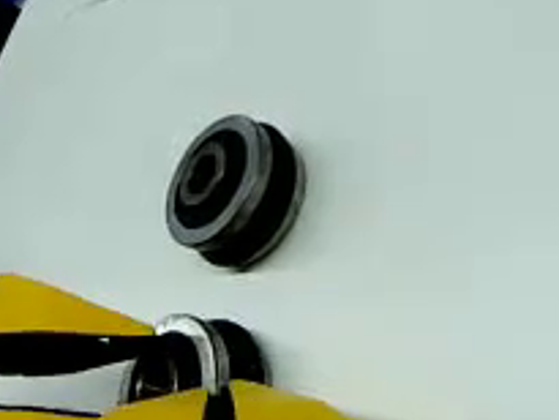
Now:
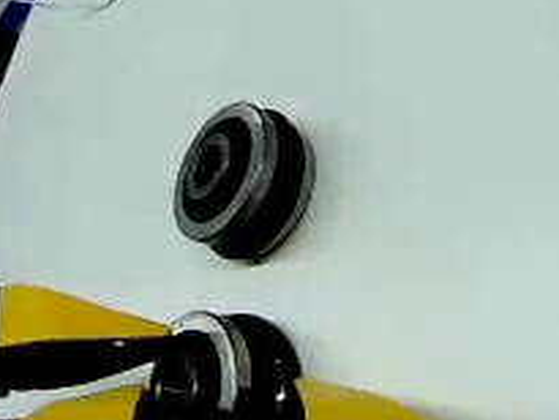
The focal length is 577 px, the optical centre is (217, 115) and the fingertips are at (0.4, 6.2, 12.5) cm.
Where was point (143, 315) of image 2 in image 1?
[129, 313]
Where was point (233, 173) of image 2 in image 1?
[226, 183]
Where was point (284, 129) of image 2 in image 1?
[279, 144]
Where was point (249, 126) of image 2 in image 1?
[245, 140]
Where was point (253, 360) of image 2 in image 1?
[230, 364]
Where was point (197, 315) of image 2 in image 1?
[181, 317]
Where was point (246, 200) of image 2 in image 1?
[238, 210]
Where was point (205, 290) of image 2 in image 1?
[192, 294]
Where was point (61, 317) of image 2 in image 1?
[50, 309]
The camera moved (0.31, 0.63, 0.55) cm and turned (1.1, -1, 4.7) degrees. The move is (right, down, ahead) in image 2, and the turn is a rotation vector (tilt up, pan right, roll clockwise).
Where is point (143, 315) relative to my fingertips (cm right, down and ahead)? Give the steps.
Match in image 1: (129, 313)
Lens distortion: too large to triangulate
Depth ~ 19.7 cm
Right of the camera ~ -2.7 cm
Down from the camera ~ 7.2 cm
Offset = (right, down, depth) - fingertips = (-2.7, 7.2, 19.7) - (0.4, 6.2, 12.5) = (-3.1, 1.0, 7.2) cm
Would the fingertips close on that exact spot? no
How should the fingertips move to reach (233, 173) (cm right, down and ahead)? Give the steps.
Match in image 1: (226, 183)
Lens distortion: small
Without the rotation = (226, 183) rotated by (-1.1, 1, -4.7) degrees = (242, 193)
Disparity in y = 193 - 173 = 20 px
Pixels from centre = 193 - 115 = 78 px
Depth = (focal length * move down - pixels from centre * move ahead) / disparity = (577 * 0.63 - 78 * 0.55) / 20 = (363.51 - 42.9) / 20 = 320.61 / 20 = 16.0 cm
Right of the camera = (x - centre x) * depth / focal length = (233 - 217) * 16.0 / 577 = 0.4 cm
Down from the camera = (y - centre y) * depth / focal length = (173 - 115) * 16.0 / 577 = 1.6 cm
Offset = (right, down, depth) - fingertips = (0.4, 1.6, 16.0) - (0.4, 6.2, 12.5) = (0.0, -4.6, 3.5) cm
Would the fingertips close on that exact spot? no
